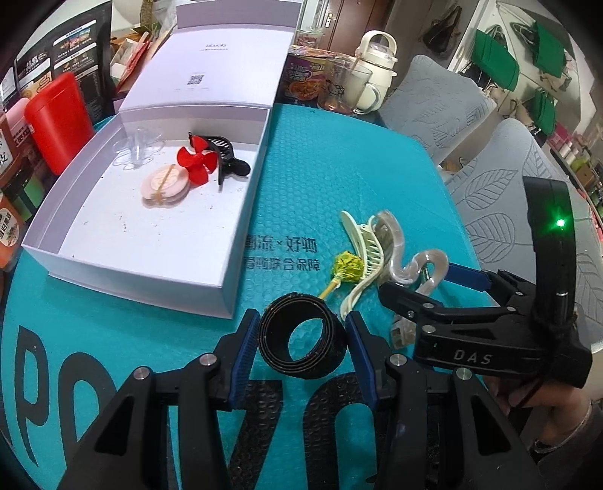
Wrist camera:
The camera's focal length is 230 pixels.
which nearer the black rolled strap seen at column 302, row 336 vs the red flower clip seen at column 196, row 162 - the black rolled strap
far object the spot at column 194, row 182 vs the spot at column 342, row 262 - the spot at column 194, row 182
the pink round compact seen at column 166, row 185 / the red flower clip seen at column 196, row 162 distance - 39 mm
